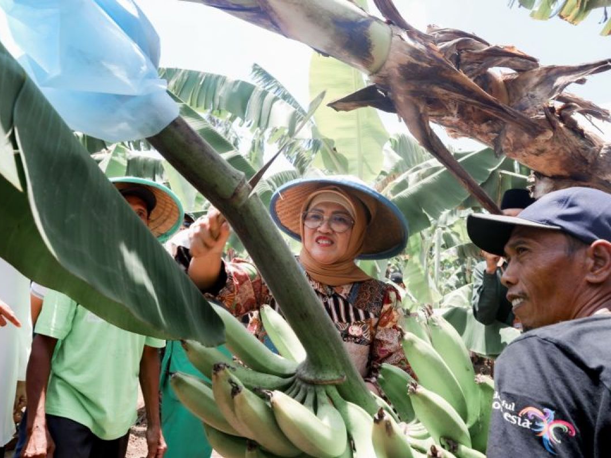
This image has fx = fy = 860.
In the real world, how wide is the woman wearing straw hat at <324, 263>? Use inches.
About 15.3 in

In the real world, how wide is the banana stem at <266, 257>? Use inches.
About 2.5 in

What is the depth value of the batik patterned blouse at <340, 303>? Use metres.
About 2.194 m

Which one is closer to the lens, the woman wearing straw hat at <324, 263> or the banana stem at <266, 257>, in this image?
The banana stem

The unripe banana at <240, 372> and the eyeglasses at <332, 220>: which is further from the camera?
The eyeglasses

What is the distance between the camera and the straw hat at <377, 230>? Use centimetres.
About 238.9 cm

